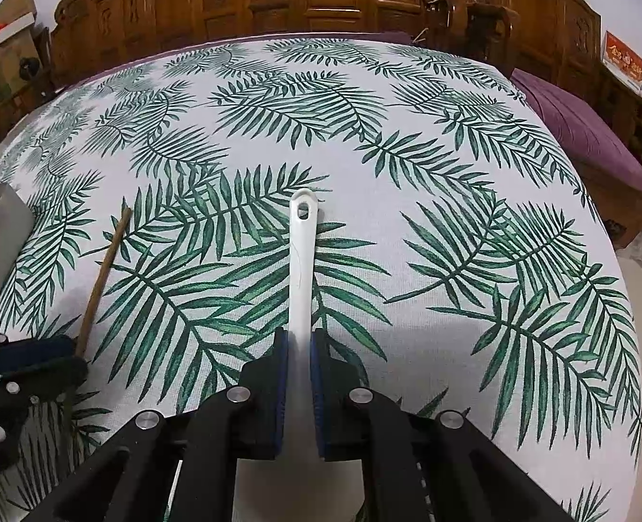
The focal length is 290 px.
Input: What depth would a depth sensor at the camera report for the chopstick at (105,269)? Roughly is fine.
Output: 16 cm
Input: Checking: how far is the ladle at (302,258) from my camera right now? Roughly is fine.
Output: 15 cm
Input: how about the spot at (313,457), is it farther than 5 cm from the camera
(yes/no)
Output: yes
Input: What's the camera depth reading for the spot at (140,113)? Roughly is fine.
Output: 28 cm
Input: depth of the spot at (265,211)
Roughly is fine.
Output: 18 cm
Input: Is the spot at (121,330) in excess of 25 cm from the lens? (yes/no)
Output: no
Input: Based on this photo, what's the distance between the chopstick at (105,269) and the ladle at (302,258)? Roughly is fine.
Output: 13 cm
